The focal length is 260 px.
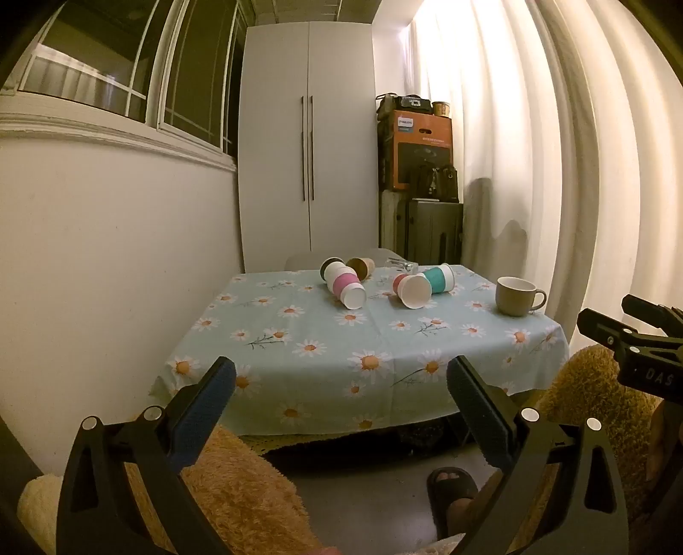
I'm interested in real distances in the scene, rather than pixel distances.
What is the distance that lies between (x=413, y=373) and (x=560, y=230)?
869 mm

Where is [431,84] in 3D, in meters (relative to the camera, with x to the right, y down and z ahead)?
(0.691, -1.571, 1.534)

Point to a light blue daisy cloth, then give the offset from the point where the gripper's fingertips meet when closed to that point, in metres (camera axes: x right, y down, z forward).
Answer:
[325,342], offset (-0.031, 0.062, 0.317)

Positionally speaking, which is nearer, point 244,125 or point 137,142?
point 137,142

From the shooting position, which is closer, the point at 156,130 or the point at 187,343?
the point at 187,343

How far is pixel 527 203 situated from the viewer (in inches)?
38.00

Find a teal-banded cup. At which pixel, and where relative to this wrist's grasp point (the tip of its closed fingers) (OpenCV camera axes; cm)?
(438,278), offset (23.2, -5.3, 48.5)

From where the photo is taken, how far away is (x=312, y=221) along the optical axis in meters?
1.834

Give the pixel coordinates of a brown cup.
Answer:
[361, 266]

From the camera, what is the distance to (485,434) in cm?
6.8

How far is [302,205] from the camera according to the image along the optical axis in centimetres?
178.7

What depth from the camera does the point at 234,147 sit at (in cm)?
160.8

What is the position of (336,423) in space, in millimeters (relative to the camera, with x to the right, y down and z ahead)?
(-12, 237, 410)

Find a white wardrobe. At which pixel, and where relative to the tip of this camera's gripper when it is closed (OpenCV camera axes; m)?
[307,141], offset (-0.244, -1.042, 1.508)

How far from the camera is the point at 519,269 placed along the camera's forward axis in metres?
1.105

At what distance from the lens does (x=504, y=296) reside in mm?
499

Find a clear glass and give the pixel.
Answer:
[401,265]

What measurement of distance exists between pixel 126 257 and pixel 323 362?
68.0 centimetres

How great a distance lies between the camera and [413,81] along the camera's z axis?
1611mm

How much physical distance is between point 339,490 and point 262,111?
209.9 centimetres

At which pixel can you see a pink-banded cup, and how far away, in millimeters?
[347,286], 563 millimeters

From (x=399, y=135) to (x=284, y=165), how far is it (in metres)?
0.806

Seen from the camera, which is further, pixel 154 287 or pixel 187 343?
pixel 154 287
